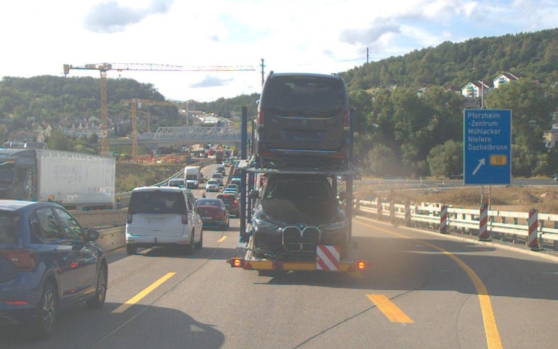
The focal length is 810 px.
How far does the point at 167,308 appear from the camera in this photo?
35.7 ft

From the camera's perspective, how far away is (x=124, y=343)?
8292mm

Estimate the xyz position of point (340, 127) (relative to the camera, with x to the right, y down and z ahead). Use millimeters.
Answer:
(1156, -833, 15286)

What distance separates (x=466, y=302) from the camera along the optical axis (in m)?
12.4

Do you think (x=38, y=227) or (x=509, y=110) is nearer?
(x=38, y=227)

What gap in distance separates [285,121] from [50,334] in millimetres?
7635

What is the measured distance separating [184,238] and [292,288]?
324 inches

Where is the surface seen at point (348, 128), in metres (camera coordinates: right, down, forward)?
(1.31, -0.81, 15.28)

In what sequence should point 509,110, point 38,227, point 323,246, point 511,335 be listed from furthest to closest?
point 509,110
point 323,246
point 511,335
point 38,227

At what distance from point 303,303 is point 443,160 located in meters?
23.3

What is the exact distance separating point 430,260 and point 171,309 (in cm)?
1068

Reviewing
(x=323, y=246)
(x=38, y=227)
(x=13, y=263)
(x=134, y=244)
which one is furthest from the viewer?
(x=134, y=244)

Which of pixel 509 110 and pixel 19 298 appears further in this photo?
pixel 509 110

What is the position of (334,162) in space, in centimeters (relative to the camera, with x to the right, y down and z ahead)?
(116, -23, 1678)

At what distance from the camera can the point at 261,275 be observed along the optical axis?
51.7ft

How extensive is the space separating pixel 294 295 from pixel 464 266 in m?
7.01

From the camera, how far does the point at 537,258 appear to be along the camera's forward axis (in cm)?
2175

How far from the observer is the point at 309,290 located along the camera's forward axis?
1359cm

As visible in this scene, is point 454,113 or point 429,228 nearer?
point 454,113

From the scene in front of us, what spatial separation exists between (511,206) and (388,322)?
20834 mm

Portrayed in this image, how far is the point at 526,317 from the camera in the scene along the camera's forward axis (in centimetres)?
1089

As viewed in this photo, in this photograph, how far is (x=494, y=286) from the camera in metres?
14.6

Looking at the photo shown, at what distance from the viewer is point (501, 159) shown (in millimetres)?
33805
